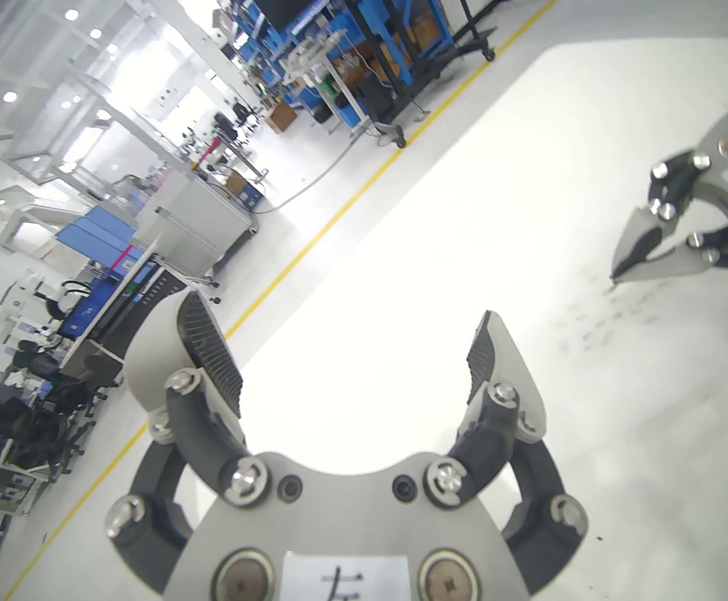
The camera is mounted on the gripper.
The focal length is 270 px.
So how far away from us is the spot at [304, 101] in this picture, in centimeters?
419.2 cm
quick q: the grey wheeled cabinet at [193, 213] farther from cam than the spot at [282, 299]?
yes
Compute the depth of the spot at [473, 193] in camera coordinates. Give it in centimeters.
39.3 cm
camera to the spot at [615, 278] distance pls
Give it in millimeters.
178 mm
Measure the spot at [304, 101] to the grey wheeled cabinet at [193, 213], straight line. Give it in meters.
2.787 m
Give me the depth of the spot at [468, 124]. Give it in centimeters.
170.1 cm
